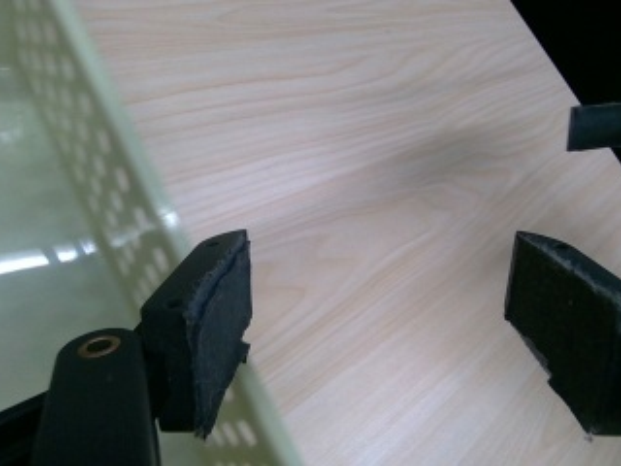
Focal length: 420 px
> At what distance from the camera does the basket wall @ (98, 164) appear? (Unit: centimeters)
Approximately 16.0 cm.
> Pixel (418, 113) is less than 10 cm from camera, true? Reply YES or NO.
NO.
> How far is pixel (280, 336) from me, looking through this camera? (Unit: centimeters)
Approximately 22.0 cm.
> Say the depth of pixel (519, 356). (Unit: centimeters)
Approximately 28.5 cm.
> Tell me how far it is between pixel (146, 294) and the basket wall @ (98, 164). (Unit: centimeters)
Approximately 5.1 cm.
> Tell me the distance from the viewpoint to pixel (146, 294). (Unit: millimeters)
Approximately 166 mm.
